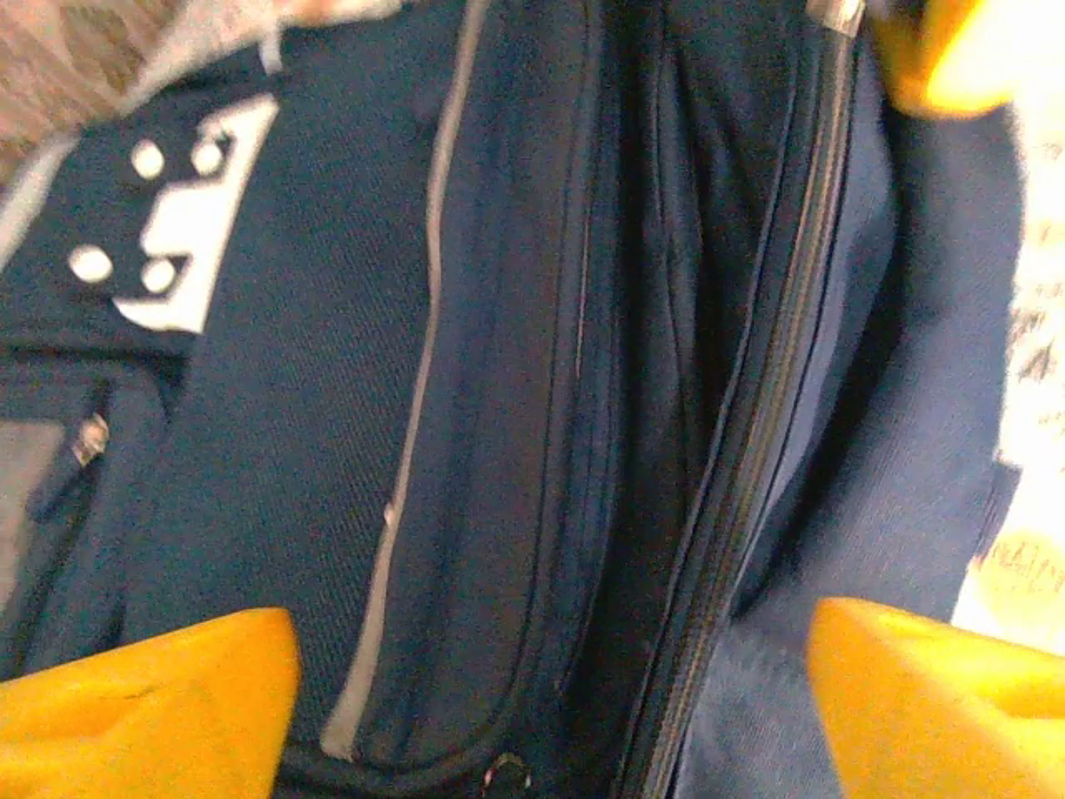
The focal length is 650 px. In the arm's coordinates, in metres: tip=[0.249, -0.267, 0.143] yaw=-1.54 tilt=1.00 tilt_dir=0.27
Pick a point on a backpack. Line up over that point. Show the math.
Backpack: pixel (593, 357)
Spot straight below the gripper: (647, 678)
Gap right in the picture: about 0.000 m
Gap up in the picture: about 0.068 m
Picture right, in the arm's axes = (cos(yaw), sin(yaw)) = (cos(-1.54), sin(-1.54)) = (0.031, -1.000)
Picture up, in the arm's axes = (-sin(yaw), cos(yaw)) = (1.000, 0.031)
Move = gap right * picture right + gap up * picture up = 0.000 * (0.031, -1.000) + 0.068 * (1.000, 0.031) = (0.068, 0.002) m
New position = tip + move = (0.249, -0.267) + (0.068, 0.002) = (0.317, -0.265) m
Length of the move = sqrt(0.068^2 + 0.002^2) = 0.068 m
Lined up already (within 0.02 m)? 0.068 >= 0.02, so no
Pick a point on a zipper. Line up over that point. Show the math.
Zipper: pixel (738, 516)
Spot straight below the gripper: (647, 678)
Gap right in the picture: about 0.027 m
Gap up in the picture: about 0.022 m
Picture right, in the arm's axes = (cos(yaw), sin(yaw)) = (cos(-1.54), sin(-1.54)) = (0.031, -1.000)
Picture up, in the arm's axes = (-sin(yaw), cos(yaw)) = (1.000, 0.031)
Move = gap right * picture right + gap up * picture up = 0.027 * (0.031, -1.000) + 0.022 * (1.000, 0.031) = (0.023, -0.026) m
New position = tip + move = (0.249, -0.267) + (0.023, -0.026) = (0.272, -0.293) m
Length of the move = sqrt(0.023^2 + (-0.026)^2) = 0.035 m
Lined up already (within 0.02 m)? 0.035 >= 0.02, so no
